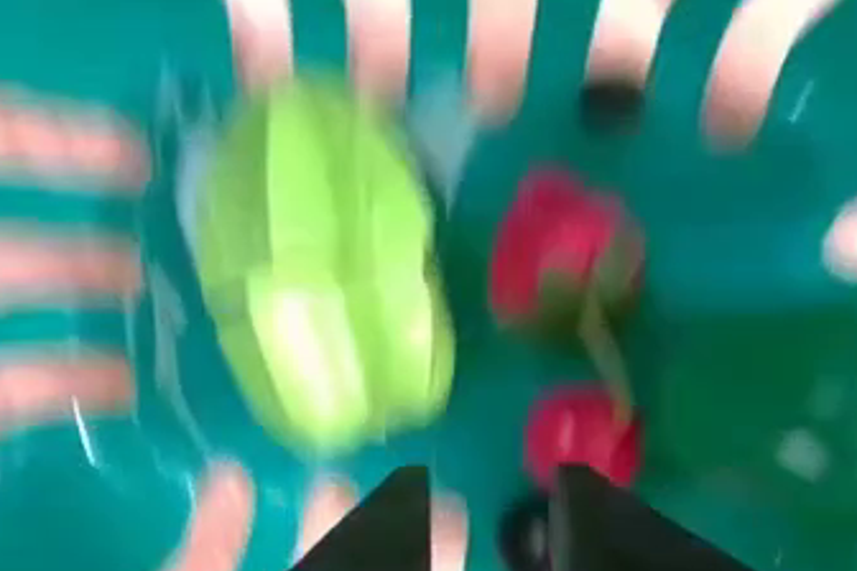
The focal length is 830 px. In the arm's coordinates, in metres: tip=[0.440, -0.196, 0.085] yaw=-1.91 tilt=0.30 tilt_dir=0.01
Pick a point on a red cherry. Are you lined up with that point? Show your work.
Red cherry: pixel (577, 429)
Going straight down, the gripper lands at: (507, 407)
Error right in the image ≈ 0.015 m
Error up in the image ≈ -0.003 m
Image right, in the arm's axes = (cos(yaw), sin(yaw)) = (cos(-1.91), sin(-1.91)) = (-0.333, -0.943)
Image up, in the arm's axes = (-sin(yaw), cos(yaw)) = (0.943, -0.333)
Move = error right × image right + error up × image up = 0.015 × (-0.333, -0.943) + (-0.003) × (0.943, -0.333) = (-0.008, -0.013) m
Goal = tip + move = (0.440, -0.196) + (-0.008, -0.013) = (0.432, -0.209) m
Length of the move = √((-0.008)² + (-0.013)²) = 0.015 m
Lined up (within 0.02 m)? 0.015 < 0.02, so yes
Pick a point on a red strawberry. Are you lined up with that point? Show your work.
Red strawberry: pixel (567, 256)
Going straight down, the gripper lands at: (507, 407)
Error right in the image ≈ 0.011 m
Error up in the image ≈ 0.032 m
Image right, in the arm's axes = (cos(yaw), sin(yaw)) = (cos(-1.91), sin(-1.91)) = (-0.333, -0.943)
Image up, in the arm's axes = (-sin(yaw), cos(yaw)) = (0.943, -0.333)
Move = error right × image right + error up × image up = 0.011 × (-0.333, -0.943) + 0.032 × (0.943, -0.333) = (0.027, -0.021) m
Goal = tip + move = (0.440, -0.196) + (0.027, -0.021) = (0.467, -0.217) m
Length of the move = √(0.027² + (-0.021)²) = 0.034 m
Lined up (within 0.02 m)? 0.034 ≥ 0.02, so no
